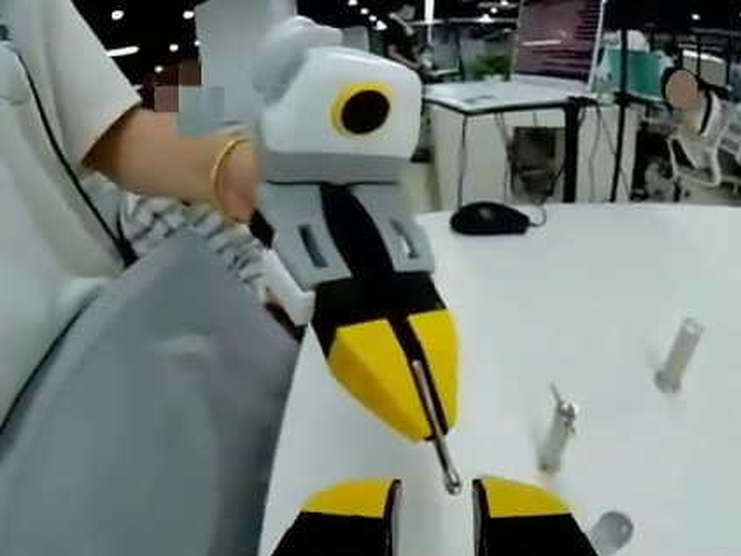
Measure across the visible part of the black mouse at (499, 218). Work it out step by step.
Real size ≈ 10.7 cm
Opposite edges: (451, 218), (528, 218)
Apparent size = 528 - 451 = 77 px
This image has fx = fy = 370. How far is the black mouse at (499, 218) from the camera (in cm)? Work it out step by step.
Distance = focal length * real size / apparent size = 370 * 10.7 / 77 = 51.4 cm
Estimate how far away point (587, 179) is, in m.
1.883
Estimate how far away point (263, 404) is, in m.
0.298
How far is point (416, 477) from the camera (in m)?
0.233
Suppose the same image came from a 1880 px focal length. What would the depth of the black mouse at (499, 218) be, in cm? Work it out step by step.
Distance = focal length * real size / apparent size = 1880 * 10.7 / 77 = 261.2 cm
